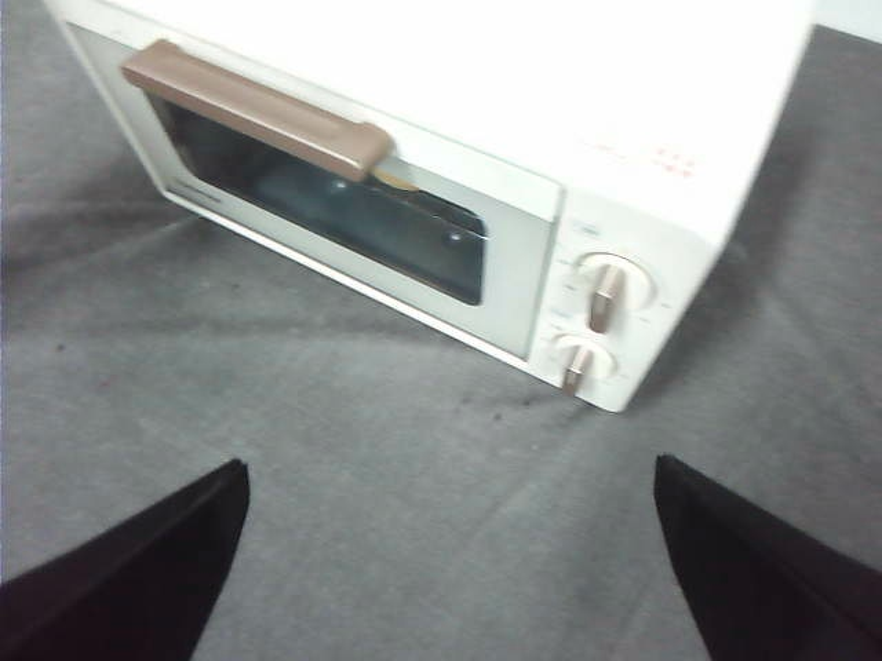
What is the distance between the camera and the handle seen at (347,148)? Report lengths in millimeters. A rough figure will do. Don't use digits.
Two hundred seventy-one millimetres.
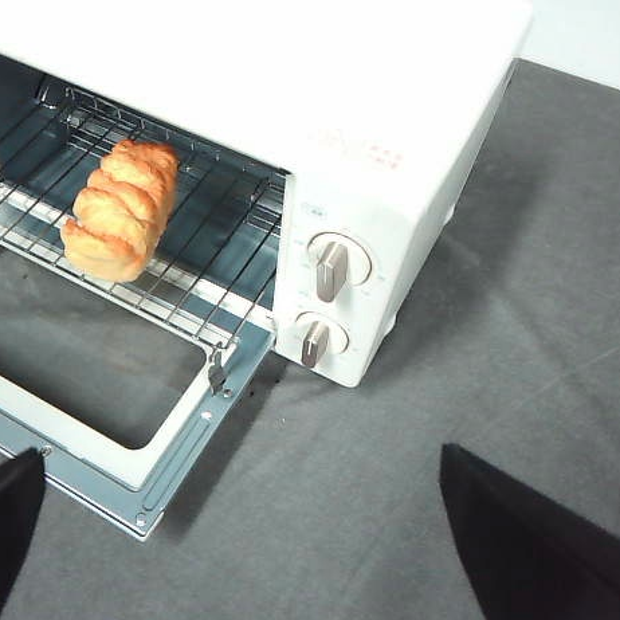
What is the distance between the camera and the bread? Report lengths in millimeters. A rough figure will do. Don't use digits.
Three hundred eighty-seven millimetres.
